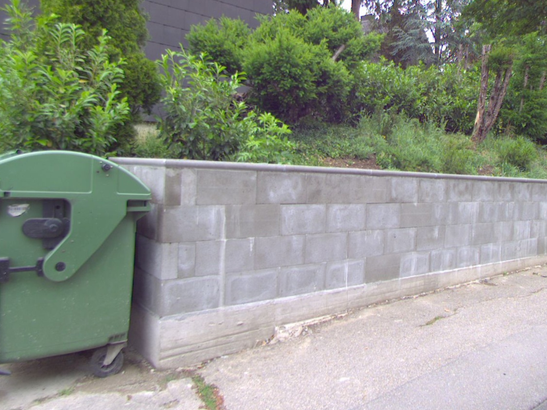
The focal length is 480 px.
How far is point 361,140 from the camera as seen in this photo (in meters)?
7.15

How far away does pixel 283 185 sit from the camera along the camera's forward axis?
3952 mm

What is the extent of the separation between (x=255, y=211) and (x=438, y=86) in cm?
844

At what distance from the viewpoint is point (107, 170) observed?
3710 millimetres

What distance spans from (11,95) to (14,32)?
0.66 meters

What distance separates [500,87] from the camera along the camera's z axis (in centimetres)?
969

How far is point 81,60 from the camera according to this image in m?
4.92

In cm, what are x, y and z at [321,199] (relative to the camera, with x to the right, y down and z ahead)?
(43, -4, 419)

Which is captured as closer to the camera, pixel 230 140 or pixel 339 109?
pixel 230 140

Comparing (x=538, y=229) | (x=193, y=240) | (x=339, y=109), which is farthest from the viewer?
(x=339, y=109)

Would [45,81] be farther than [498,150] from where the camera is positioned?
No

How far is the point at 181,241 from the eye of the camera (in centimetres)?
353

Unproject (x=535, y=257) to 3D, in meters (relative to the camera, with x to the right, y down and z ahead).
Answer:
(3.70, 0.73, 6.41)

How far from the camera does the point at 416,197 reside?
16.0 feet

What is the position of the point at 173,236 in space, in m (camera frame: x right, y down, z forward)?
(-0.68, 0.21, 3.47)

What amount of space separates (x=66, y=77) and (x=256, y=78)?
2590mm

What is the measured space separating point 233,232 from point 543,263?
5.03 meters

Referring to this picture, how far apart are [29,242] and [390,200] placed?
3083 mm

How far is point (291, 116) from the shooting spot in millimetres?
7124

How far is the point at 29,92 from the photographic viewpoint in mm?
4184

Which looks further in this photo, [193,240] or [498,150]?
[498,150]

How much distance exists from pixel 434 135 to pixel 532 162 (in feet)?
7.60

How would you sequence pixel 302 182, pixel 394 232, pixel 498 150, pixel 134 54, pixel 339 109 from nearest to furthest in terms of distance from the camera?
pixel 302 182 → pixel 394 232 → pixel 134 54 → pixel 339 109 → pixel 498 150
